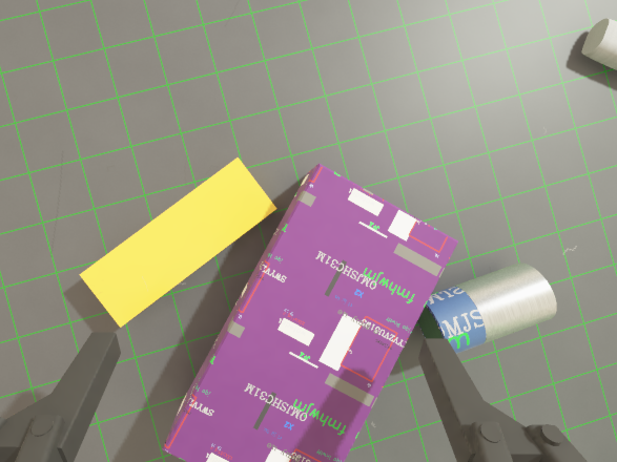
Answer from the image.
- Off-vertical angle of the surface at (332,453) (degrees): 90
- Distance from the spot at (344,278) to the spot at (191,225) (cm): 7
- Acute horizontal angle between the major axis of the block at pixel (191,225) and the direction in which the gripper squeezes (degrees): 39
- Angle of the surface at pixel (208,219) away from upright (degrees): 90
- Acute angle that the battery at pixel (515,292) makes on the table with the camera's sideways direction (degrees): 18
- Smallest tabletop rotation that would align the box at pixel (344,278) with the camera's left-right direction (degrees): 61
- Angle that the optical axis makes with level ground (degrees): 82
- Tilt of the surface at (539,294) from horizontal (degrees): 12
